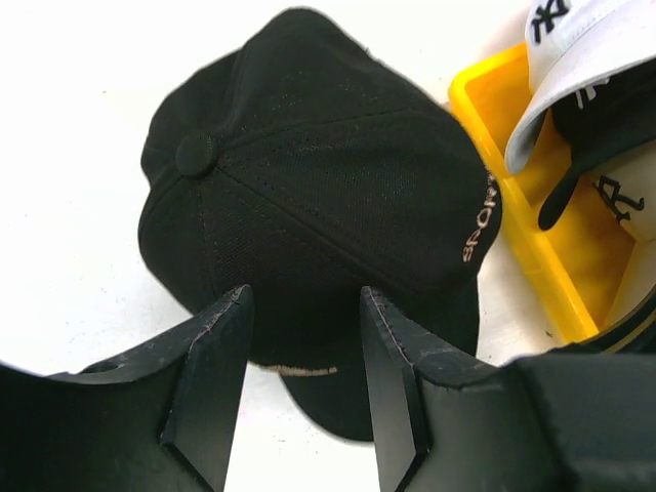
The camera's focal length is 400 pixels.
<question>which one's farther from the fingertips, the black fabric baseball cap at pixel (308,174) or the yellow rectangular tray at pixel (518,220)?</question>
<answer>the yellow rectangular tray</answer>
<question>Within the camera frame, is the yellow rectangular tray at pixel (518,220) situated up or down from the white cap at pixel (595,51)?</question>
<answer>down</answer>
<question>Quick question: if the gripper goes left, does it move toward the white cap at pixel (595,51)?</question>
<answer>no</answer>
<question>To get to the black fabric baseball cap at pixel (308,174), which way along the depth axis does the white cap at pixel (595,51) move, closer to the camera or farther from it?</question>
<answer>closer</answer>
